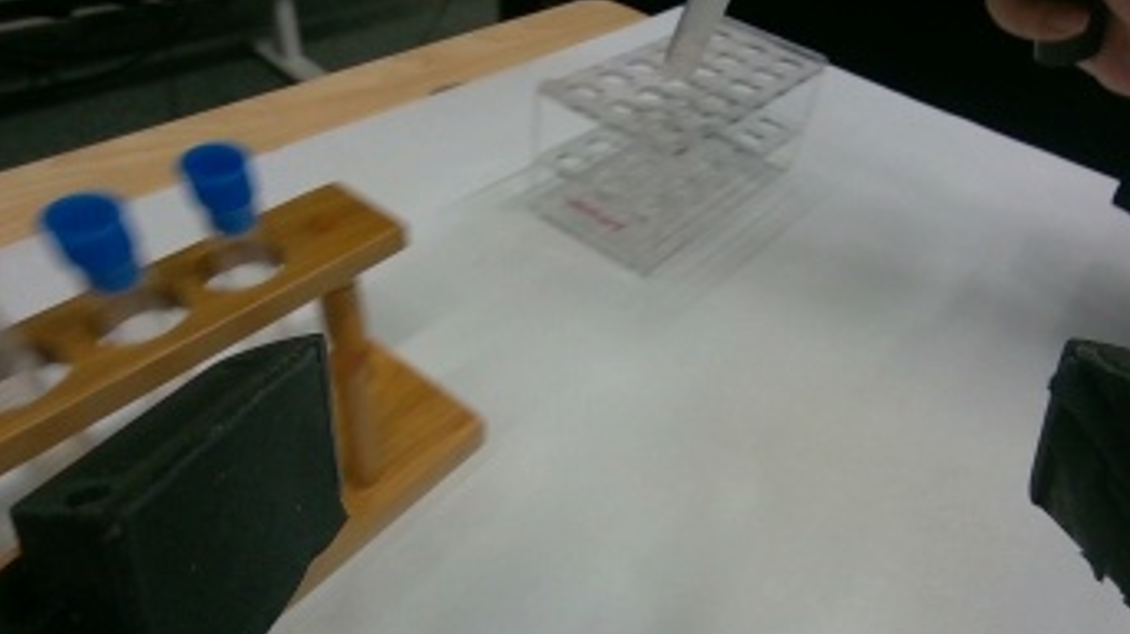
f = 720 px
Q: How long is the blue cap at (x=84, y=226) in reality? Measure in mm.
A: 22mm
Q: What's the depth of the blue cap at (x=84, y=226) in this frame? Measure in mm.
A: 154mm
